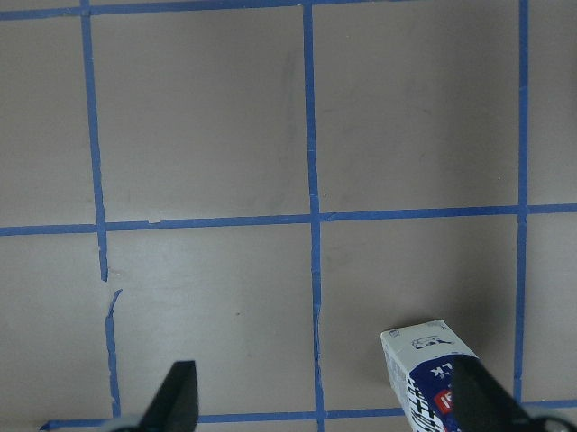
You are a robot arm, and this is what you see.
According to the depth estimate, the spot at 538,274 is 487 millimeters from the camera.
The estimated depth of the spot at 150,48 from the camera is 458 millimeters.
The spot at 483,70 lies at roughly 461 millimeters from the camera.
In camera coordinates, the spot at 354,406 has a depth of 505 millimeters.
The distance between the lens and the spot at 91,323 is 493 millimeters.
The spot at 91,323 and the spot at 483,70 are 532 millimeters apart.
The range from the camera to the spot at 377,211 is 479 millimeters.
